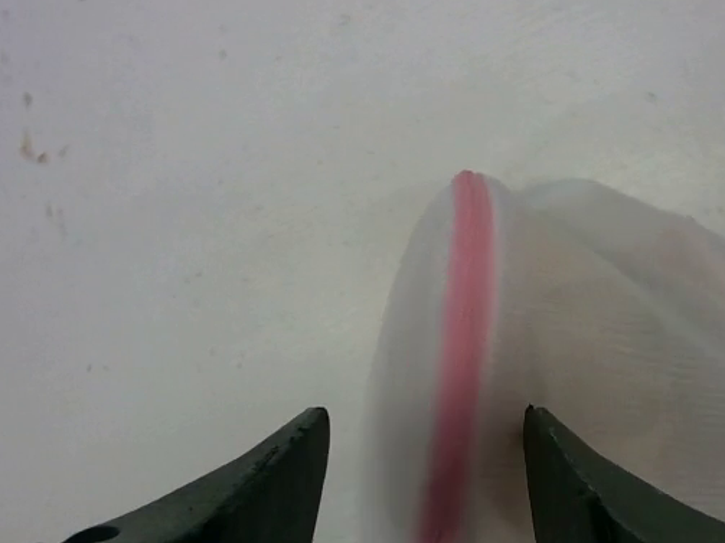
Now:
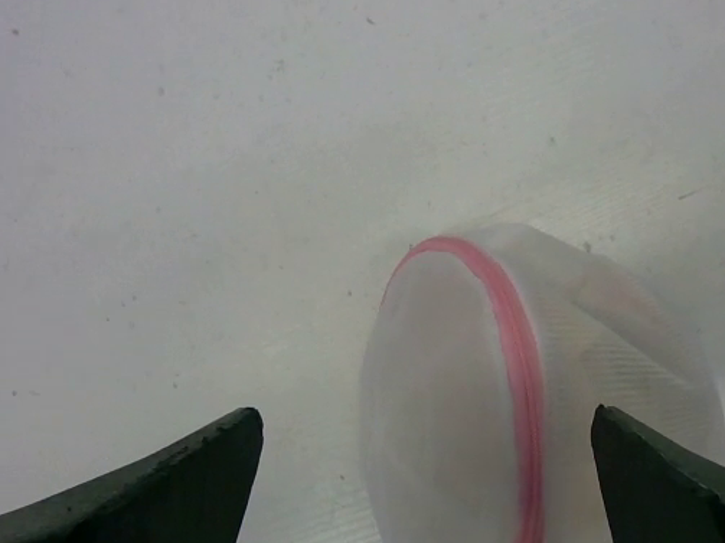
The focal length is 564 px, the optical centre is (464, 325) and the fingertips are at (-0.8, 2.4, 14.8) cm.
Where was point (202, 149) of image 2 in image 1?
[264, 115]
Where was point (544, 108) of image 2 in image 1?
[643, 59]
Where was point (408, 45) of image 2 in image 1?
out of view
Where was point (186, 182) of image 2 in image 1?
[249, 151]
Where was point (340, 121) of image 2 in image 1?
[409, 81]
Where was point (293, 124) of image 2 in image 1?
[358, 85]
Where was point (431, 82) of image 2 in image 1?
[511, 33]
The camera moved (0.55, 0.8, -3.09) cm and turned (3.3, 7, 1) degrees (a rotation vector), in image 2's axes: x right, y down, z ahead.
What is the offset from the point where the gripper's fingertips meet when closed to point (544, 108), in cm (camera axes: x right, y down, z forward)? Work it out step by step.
Same point in image 1: (643, 59)
Lens distortion: small, but the shift is too small to rely on once the turn is undone
Depth ≈ 32.0 cm
Right of the camera = (x - centre x) × depth / focal length = (544 - 464) × 32.0 / 564 = 4.5 cm
Down from the camera = (y - centre y) × depth / focal length = (108 - 325) × 32.0 / 564 = -12.3 cm
From the fingertips = (right, down, depth) - fingertips = (4.5, -12.3, 32.0) - (-0.8, 2.4, 14.8) = (5.3, -14.7, 17.2) cm
If I closed now, would that point be between the fingertips? no
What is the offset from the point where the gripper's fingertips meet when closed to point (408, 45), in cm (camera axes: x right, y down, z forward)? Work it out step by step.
Same point in image 1: out of view, so can't triangulate
Depth ≈ 32.6 cm
Right of the camera ≈ -3.3 cm
Down from the camera ≈ -16.4 cm
From the fingertips = (right, down, depth) - fingertips = (-3.3, -16.4, 32.6) - (-0.8, 2.4, 14.8) = (-2.5, -18.8, 17.8) cm
If I closed now, would that point be between the fingertips? no
